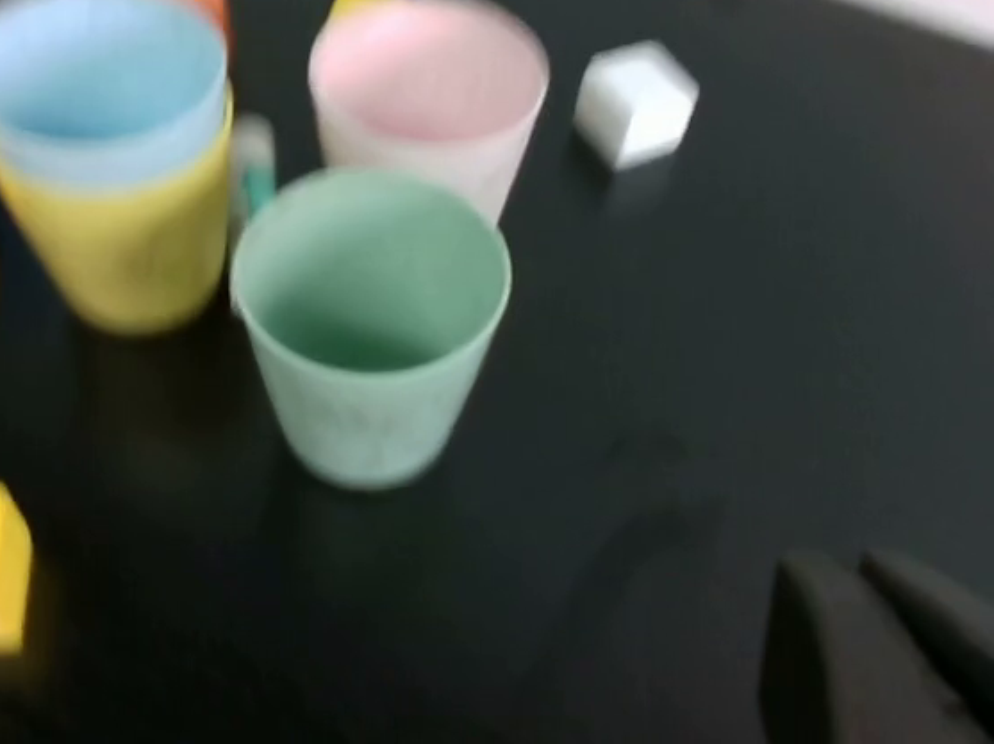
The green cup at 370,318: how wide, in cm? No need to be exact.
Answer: about 8 centimeters
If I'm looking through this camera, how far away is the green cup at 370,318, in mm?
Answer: about 382 millimeters
